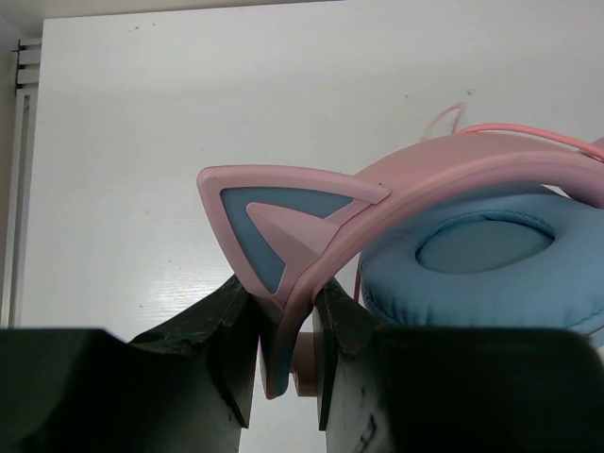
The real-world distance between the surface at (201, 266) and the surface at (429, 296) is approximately 37.3cm.
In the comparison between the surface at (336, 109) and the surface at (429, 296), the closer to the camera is the surface at (429, 296).
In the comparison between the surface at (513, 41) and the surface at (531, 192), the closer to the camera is the surface at (531, 192).
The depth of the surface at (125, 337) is 43.9cm.
